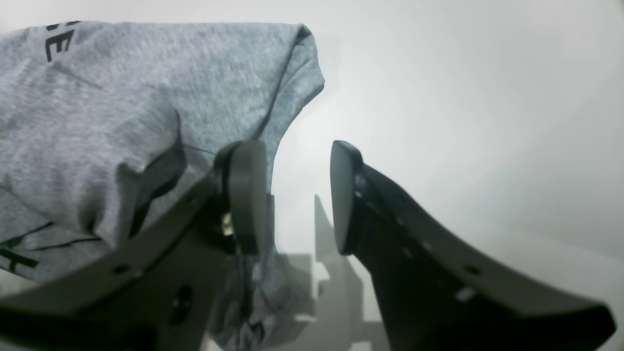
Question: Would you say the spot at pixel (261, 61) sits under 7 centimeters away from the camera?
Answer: No

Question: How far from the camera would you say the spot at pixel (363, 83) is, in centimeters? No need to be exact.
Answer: 21 centimeters

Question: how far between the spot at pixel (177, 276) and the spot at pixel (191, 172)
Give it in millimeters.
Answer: 117 millimeters

